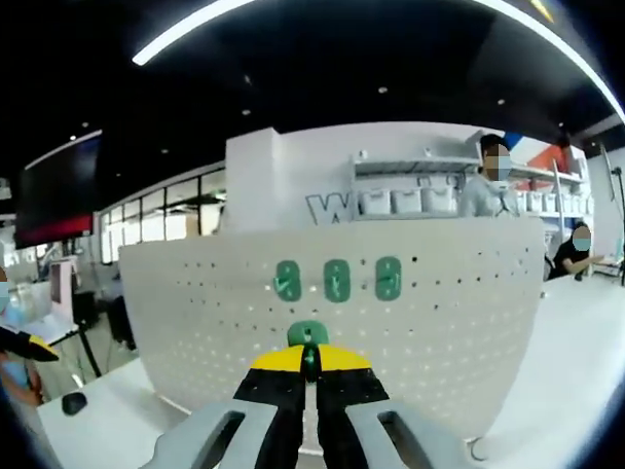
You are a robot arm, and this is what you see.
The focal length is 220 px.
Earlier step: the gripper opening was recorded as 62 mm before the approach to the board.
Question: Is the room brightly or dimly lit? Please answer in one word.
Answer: Brightly

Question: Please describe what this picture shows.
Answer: A gripper with yellow-tipped jaws is positioned in front of a pale perforated board bearing green pieces, in a bright indoor room with people and shelves in the background.

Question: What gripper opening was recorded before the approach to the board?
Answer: The recorded gripper opening was 62 mm.

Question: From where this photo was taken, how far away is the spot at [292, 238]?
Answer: 0.23 m

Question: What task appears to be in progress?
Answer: The gripper appears to be placing a green piece on the perforated board or removing it.

